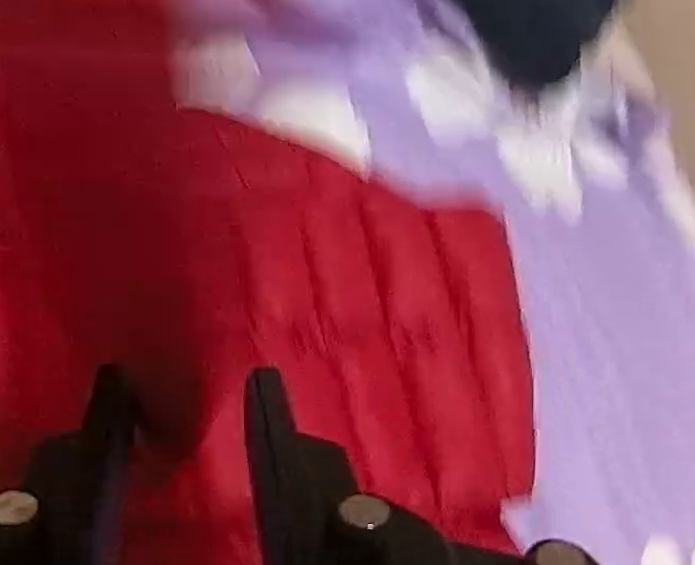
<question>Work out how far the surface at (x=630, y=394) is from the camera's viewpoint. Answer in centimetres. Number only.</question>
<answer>39.3</answer>
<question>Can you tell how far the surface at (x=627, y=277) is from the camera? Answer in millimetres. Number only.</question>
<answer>458</answer>
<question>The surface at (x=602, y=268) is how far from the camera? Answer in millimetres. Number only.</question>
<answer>448</answer>
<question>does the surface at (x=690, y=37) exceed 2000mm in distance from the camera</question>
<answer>No.</answer>
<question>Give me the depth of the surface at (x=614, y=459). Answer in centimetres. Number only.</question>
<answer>35.7</answer>
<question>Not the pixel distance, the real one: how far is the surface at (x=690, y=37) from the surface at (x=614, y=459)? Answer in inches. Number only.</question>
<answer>36.5</answer>
